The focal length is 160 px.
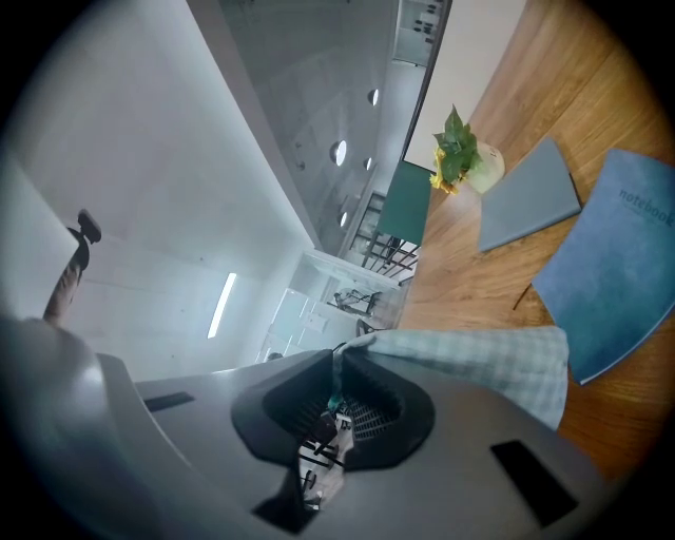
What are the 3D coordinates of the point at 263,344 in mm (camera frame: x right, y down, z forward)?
(-1645, 1586, 3098)

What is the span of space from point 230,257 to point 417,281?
10.586 feet

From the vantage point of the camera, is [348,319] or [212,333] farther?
[348,319]

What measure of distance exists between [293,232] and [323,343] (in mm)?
2389

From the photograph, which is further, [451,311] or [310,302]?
[310,302]

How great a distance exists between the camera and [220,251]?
2527 millimetres

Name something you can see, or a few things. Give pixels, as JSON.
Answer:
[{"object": "pouch", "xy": [474, 363]}]

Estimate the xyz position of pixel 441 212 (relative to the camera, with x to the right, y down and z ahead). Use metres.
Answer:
(0.409, -0.236, 0.549)

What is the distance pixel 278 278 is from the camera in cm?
340.1

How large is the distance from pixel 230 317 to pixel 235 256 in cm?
130.4

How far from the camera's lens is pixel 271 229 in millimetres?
3309

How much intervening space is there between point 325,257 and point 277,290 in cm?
127.3

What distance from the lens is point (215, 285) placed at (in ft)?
8.398

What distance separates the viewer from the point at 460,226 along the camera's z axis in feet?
1.261

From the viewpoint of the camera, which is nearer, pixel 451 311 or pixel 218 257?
pixel 451 311

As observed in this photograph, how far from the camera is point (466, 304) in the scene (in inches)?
10.79

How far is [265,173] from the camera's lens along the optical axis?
4.982ft

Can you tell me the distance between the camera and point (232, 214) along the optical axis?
2.505m
